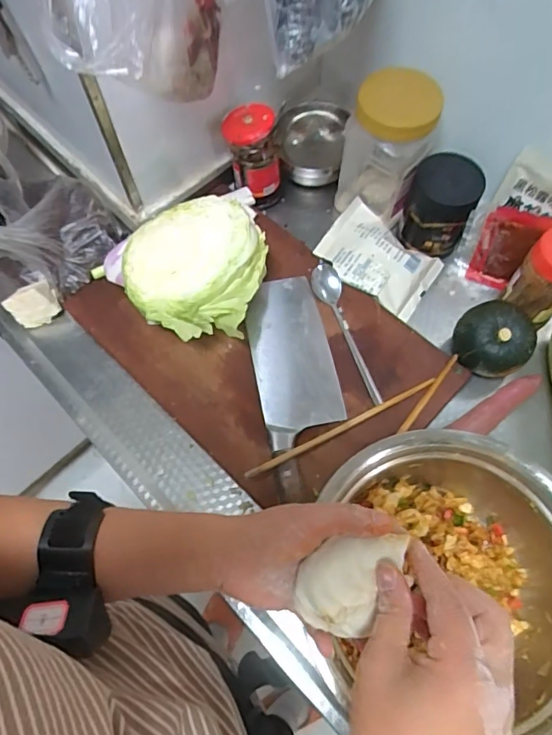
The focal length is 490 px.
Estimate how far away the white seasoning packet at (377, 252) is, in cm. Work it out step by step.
Edge pixels: (331, 225), (423, 295)
Physical span ≈ 14.6 cm
Span in the image = √((423 - 331)² + (295 - 225)²) = 116 px
Distance from the camera = focal length · physical span / span in the image = 490 · 14.6 / 116 = 61.7 cm
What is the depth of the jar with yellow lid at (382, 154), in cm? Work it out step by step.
Edge pixels: (419, 70), (383, 219)
Physical span ≈ 18.2 cm
Span in the image = √((419 - 383)² + (219 - 70)²) = 153 px
Distance from the camera = focal length · physical span / span in the image = 490 · 18.2 / 153 = 58.3 cm
